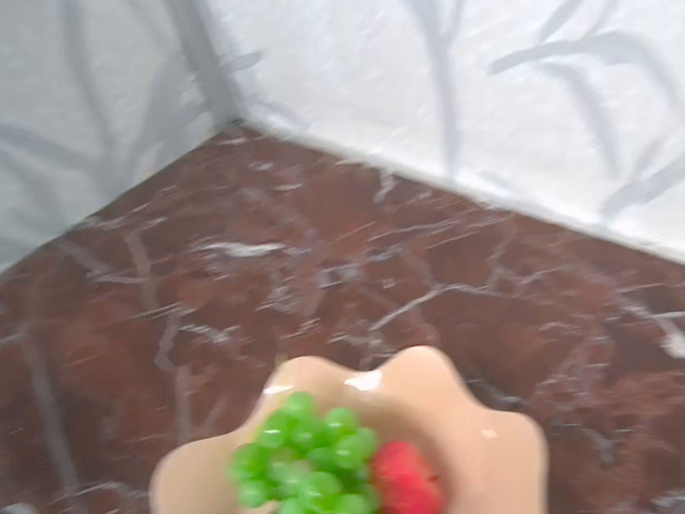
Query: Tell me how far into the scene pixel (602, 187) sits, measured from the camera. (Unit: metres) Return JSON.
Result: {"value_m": 0.511}
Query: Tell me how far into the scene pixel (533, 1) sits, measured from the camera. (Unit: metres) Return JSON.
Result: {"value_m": 0.467}
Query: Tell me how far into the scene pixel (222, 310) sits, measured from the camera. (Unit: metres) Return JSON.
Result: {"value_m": 0.550}
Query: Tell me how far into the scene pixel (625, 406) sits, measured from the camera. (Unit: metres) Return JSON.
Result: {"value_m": 0.359}
